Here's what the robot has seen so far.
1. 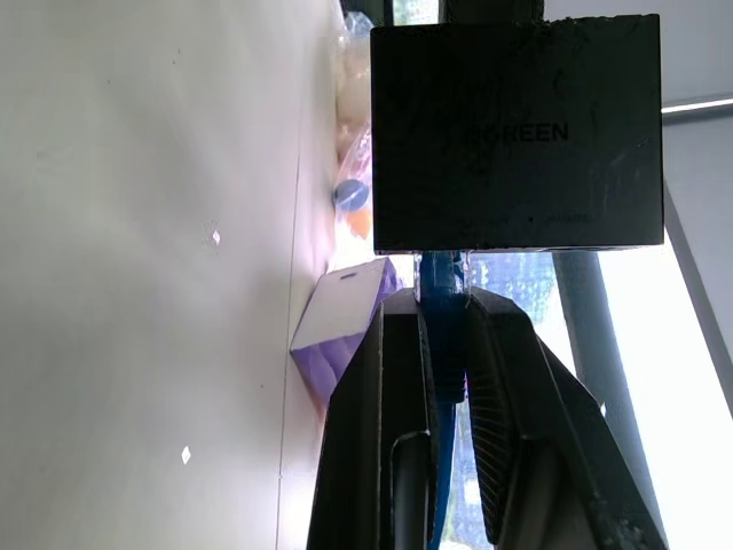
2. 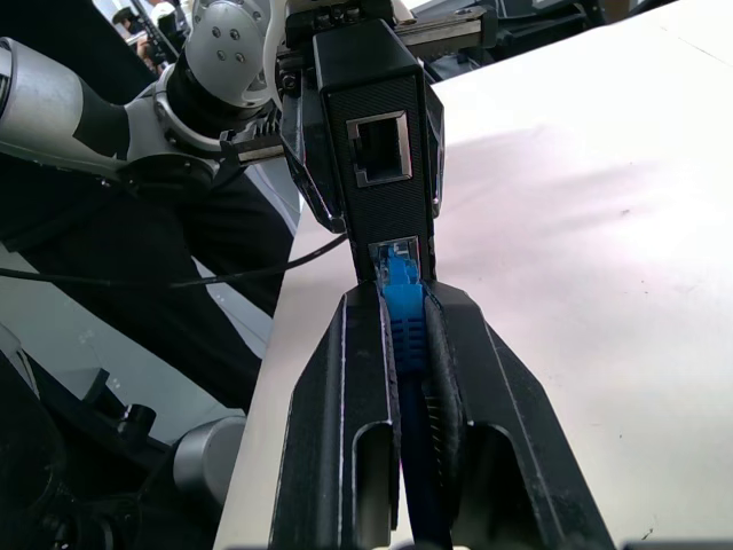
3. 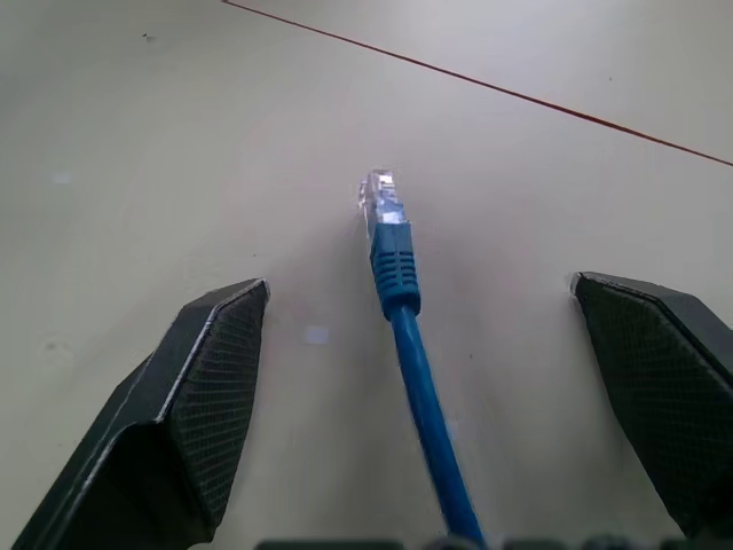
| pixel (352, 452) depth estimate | 9 cm |
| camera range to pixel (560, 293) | 10 cm |
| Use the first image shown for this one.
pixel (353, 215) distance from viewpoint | 45 cm |
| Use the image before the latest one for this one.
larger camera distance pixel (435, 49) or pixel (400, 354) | Pixel (435, 49) |
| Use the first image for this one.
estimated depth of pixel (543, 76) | 8 cm |
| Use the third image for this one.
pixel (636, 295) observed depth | 8 cm |
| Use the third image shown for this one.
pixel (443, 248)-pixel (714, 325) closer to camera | Pixel (714, 325) |
